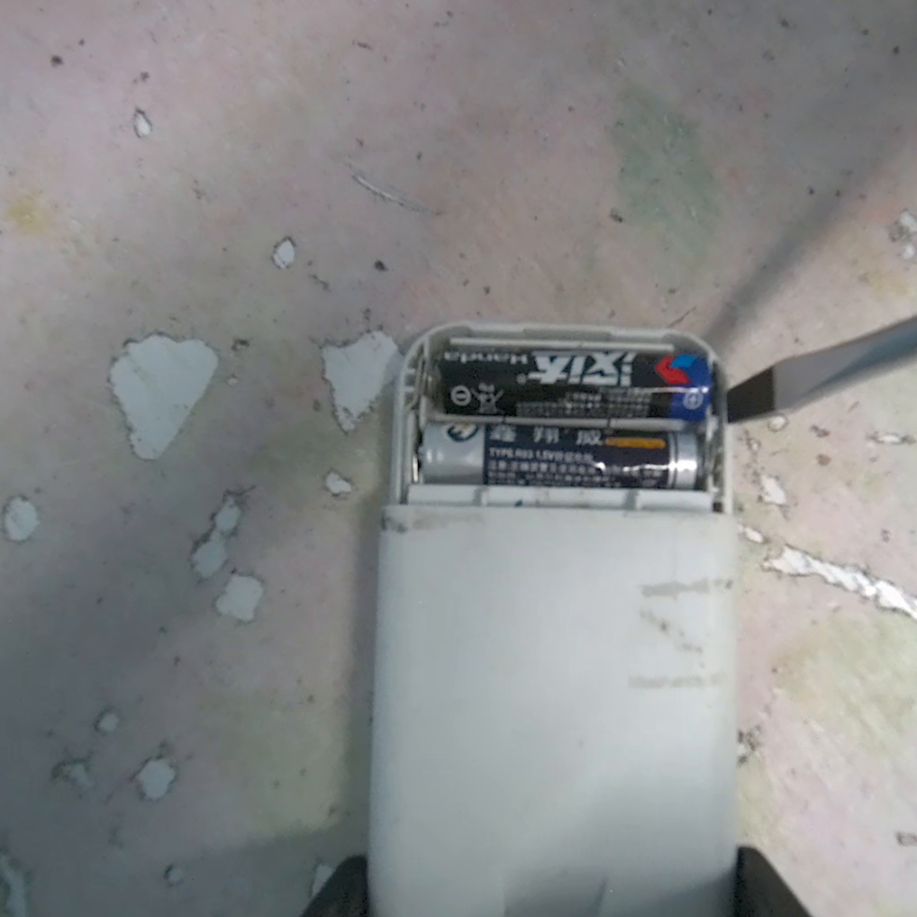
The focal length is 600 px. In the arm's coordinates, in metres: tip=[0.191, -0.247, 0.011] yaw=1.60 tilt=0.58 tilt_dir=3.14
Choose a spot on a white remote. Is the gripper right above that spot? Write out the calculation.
White remote: pixel (548, 687)
Where the gripper would land: (540, 880)
Gap right in the picture ≈ 0.001 m
Gap up in the picture ≈ 0.028 m
Picture right, in the arm's axes = (cos(yaw), sin(yaw)) = (cos(1.60), sin(1.60)) = (-0.029, 1.000)
Picture up, in the arm's axes = (-sin(yaw), cos(yaw)) = (-1.000, -0.029)
Move = gap right × picture right + gap up × picture up = 0.001 × (-0.029, 1.000) + 0.028 × (-1.000, -0.029) = (-0.028, 0.000) m
Target = tip + move = (0.191, -0.247) + (-0.028, 0.000) = (0.163, -0.247) m
Distance to move = √((-0.028)² + 0.000²) = 0.028 m
Lined up (within 0.02 m)? 0.028 ≥ 0.02, so no
